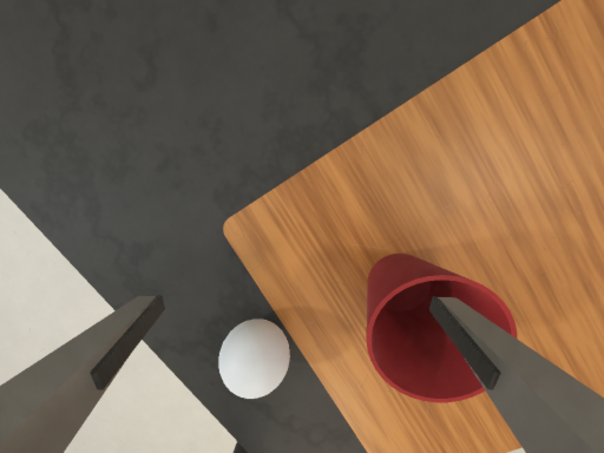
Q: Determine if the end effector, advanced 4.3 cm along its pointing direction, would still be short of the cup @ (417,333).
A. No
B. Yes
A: B. Yes
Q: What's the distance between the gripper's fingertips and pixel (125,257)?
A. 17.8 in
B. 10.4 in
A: B. 10.4 in
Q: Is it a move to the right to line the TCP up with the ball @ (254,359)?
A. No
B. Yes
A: A. No
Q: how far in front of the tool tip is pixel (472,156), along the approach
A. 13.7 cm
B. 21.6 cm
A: A. 13.7 cm
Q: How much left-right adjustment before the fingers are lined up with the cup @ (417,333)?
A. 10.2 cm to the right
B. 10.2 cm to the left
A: A. 10.2 cm to the right
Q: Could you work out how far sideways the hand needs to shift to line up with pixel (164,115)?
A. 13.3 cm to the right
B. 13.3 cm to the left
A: B. 13.3 cm to the left
